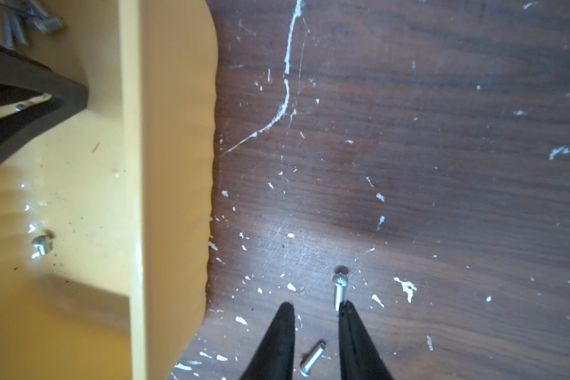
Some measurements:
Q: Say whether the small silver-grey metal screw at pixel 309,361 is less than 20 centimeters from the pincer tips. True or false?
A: true
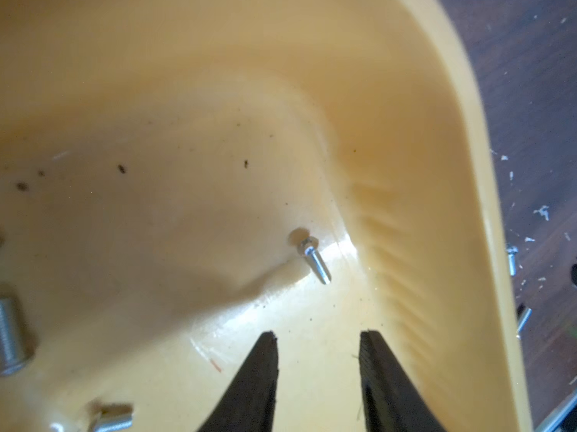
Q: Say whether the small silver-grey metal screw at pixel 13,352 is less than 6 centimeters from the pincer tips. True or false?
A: false
